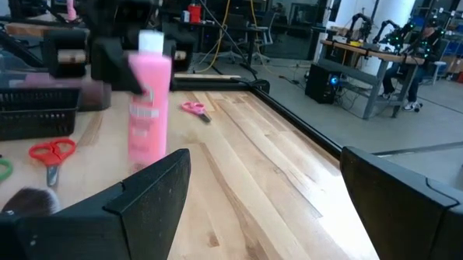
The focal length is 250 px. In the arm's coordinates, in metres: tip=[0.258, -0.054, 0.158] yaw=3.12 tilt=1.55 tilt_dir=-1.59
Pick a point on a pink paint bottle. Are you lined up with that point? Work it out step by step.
Pink paint bottle: pixel (149, 63)
Going straight down, the gripper lands: below the image
Error right in the image: about -0.123 m
Error up in the image: about 0.191 m
Image right, in the arm's axes = (cos(yaw), sin(yaw)) = (cos(3.12), sin(3.12)) = (-1.000, 0.022)
Image up, in the arm's axes = (-sin(yaw), cos(yaw)) = (-0.022, -1.000)
Move = error right * image right + error up * image up = -0.123 * (-1.000, 0.022) + 0.191 * (-0.022, -1.000) = (0.119, -0.194) m
Goal = tip + move = (0.258, -0.054) + (0.119, -0.194) = (0.377, -0.248) m
Length of the move = sqrt(0.119^2 + (-0.194)^2) = 0.228 m
Lined up (within 0.02 m)? 0.228 >= 0.02, so no
